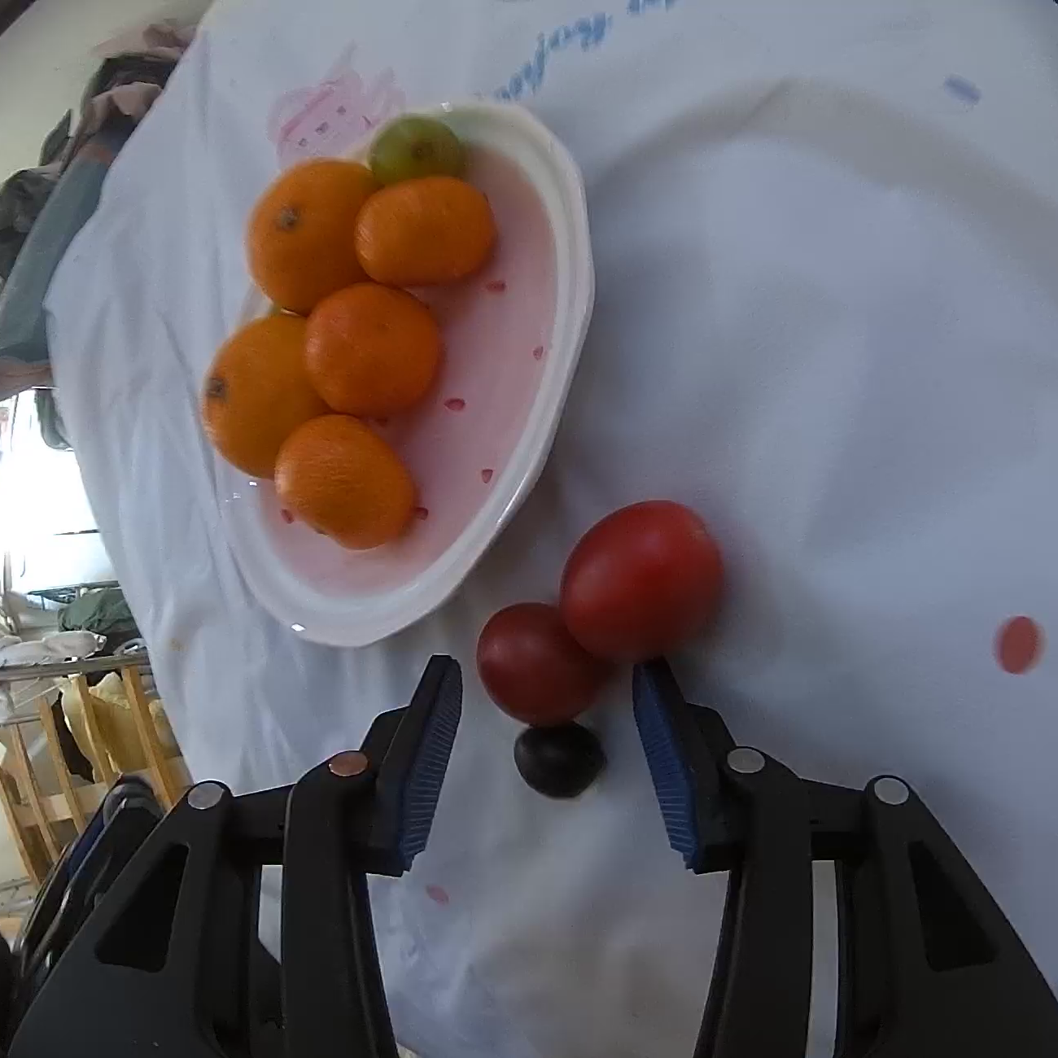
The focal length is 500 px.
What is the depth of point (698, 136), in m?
0.093
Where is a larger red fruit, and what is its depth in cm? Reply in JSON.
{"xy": [641, 579], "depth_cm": 9.7}
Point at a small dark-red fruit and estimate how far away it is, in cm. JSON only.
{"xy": [539, 664], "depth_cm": 11.5}
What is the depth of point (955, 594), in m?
0.071
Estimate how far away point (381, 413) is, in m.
0.144
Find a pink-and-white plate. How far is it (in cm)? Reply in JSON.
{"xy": [568, 269], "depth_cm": 10.3}
